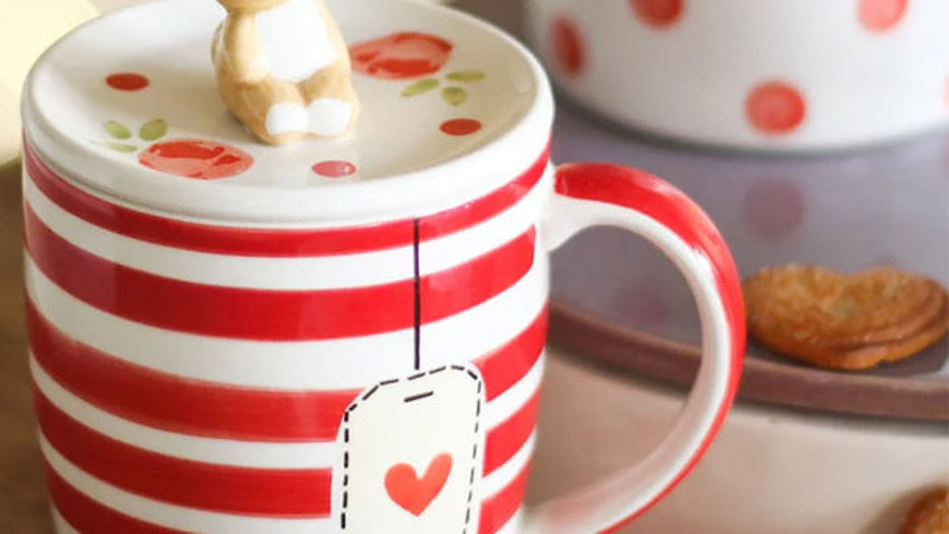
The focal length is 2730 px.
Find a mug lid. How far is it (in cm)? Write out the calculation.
Position in the image: (220, 173)
Endpoints: (24, 117), (551, 117)
Size in pixels = 551 − 24 = 527 px
Actual size ≈ 9.3 cm
Distance from the camera = focal length × actual size / size in pixels = 2730 × 9.3 / 527 = 48.2 cm
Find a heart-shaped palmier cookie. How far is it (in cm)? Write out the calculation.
Position in the image: (845, 315)
Endpoints: (747, 310), (948, 318)
Size in pixels = √((948 − 747)² + (318 − 310)²) = 201 px
Actual size ≈ 3.8 cm
Distance from the camera = focal length × actual size / size in pixels = 2730 × 3.8 / 201 = 51.6 cm
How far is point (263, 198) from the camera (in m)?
0.450
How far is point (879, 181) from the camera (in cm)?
56.6
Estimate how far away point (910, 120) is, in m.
0.576
